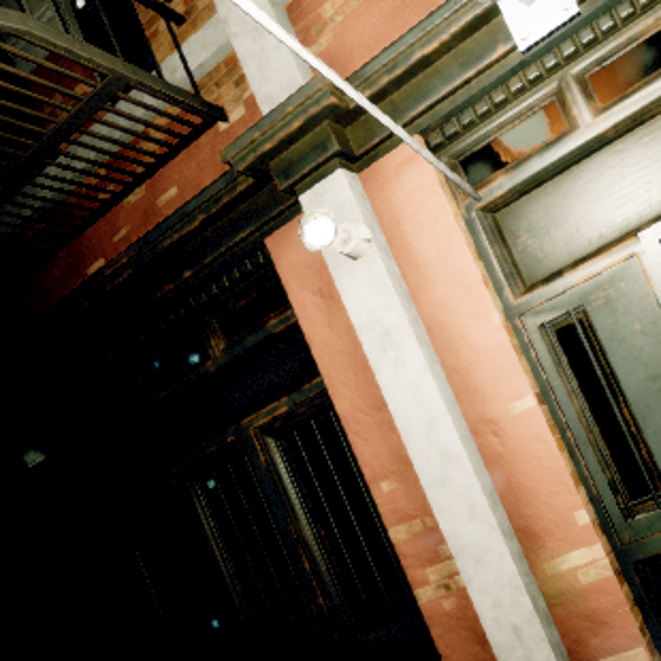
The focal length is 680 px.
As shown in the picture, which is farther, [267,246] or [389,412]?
[267,246]

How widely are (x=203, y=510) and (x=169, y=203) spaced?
1.92 m

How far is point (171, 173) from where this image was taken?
445 centimetres

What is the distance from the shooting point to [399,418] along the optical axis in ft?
11.1

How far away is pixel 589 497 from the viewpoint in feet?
10.2

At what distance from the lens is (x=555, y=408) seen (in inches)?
127

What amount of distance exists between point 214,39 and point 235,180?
0.82 metres

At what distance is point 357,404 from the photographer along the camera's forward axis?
3.72 m

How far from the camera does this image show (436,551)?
3.43 m

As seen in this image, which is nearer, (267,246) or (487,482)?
(487,482)

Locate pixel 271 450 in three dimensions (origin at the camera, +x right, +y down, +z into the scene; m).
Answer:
(-0.34, 0.75, 4.24)

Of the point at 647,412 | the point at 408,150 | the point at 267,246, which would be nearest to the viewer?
the point at 647,412

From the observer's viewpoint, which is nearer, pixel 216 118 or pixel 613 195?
pixel 613 195

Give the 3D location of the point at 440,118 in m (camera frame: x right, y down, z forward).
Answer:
(0.57, -1.03, 3.51)

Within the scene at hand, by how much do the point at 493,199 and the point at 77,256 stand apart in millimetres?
2798

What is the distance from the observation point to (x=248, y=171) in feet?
12.4

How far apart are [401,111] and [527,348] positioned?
1325 millimetres

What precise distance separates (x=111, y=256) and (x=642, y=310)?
10.7 ft

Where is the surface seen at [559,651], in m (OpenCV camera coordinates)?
(1.09, 1.54, 2.97)

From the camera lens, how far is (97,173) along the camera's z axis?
434 centimetres

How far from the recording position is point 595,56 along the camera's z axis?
3217 millimetres

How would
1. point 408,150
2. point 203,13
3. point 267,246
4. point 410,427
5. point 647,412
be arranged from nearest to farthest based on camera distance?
1. point 647,412
2. point 410,427
3. point 408,150
4. point 267,246
5. point 203,13

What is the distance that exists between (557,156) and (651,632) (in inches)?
92.6
